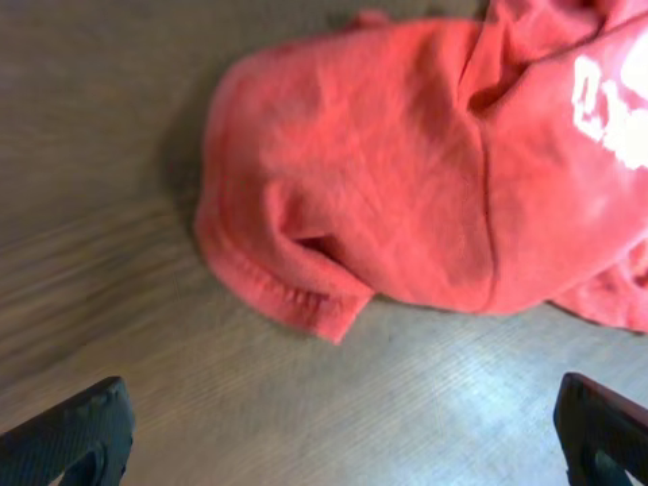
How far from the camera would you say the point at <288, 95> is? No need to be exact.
7 inches
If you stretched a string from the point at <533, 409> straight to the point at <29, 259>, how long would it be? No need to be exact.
9 inches
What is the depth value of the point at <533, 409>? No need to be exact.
8 inches
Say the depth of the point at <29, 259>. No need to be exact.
6 inches
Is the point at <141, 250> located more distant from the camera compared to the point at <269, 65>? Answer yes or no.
no
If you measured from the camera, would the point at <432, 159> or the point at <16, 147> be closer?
the point at <16, 147>
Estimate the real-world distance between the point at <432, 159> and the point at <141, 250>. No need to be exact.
5 inches
